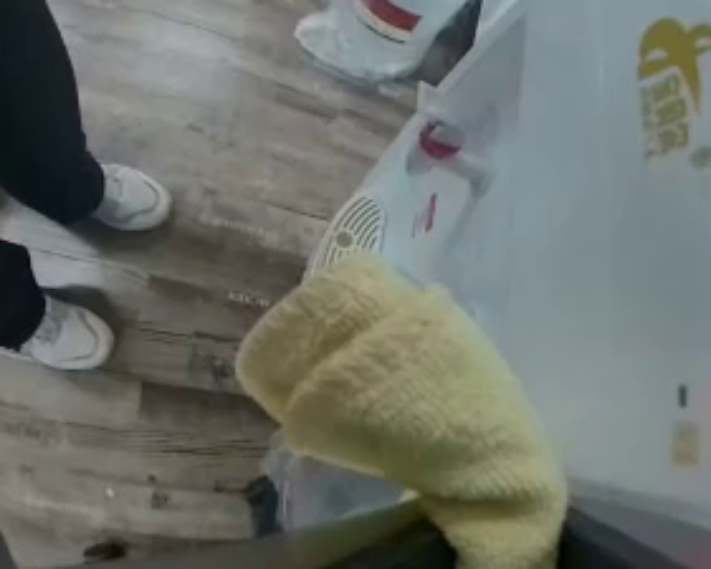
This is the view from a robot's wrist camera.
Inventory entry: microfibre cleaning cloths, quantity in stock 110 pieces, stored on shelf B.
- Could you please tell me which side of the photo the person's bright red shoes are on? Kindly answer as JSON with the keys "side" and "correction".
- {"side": "left", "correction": "The shoes are white, not bright red."}
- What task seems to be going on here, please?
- Probably wiping a surface with a cloth.
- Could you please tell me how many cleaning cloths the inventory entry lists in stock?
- The entry lists 110 pieces in stock.
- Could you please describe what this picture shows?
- A fluffy yellow cloth is held beside a large white object with a gold design on it, above a wood-look floor where a person in dark trousers and white shoes is standing.
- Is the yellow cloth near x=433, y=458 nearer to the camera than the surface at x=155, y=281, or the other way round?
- The yellow cloth near x=433, y=458 is nearer.
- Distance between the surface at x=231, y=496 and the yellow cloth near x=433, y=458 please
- That's roughly 78.9 cm.
